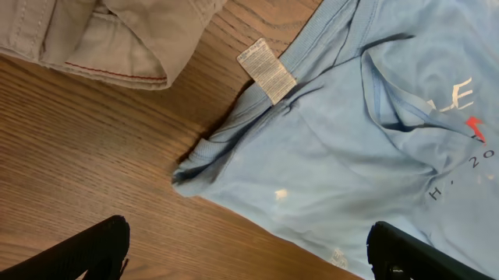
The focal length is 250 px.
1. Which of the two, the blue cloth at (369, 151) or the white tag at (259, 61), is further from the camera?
The blue cloth is more distant.
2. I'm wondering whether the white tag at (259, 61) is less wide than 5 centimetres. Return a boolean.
True
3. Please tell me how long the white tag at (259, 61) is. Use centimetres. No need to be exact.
My estimate is 5 centimetres.
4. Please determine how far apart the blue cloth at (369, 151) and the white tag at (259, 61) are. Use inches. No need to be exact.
6 inches or so.
